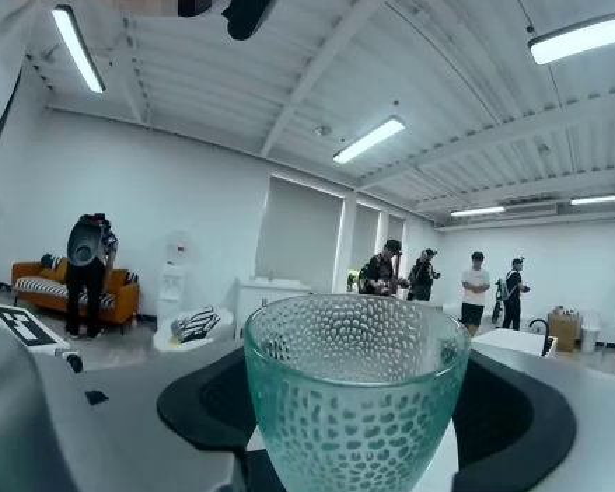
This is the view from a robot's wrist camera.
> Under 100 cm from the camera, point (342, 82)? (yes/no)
No
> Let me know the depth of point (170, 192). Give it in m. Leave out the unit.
2.973
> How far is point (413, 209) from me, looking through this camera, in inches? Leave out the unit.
174.8
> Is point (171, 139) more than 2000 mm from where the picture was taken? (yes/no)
Yes
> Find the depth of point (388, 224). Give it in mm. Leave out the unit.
4492
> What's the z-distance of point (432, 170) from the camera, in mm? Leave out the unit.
2913
